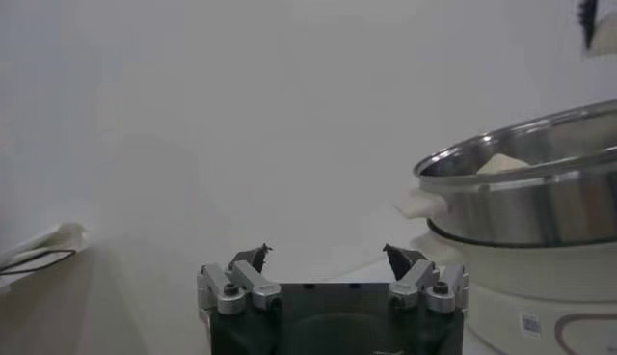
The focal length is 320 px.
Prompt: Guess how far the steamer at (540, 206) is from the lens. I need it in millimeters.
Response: Roughly 266mm

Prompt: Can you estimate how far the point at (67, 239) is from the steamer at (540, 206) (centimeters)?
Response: Roughly 73.6cm

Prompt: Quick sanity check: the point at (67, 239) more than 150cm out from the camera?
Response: No

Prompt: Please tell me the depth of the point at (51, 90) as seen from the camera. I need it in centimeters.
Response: Roughly 58.2cm

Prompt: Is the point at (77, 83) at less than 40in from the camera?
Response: Yes

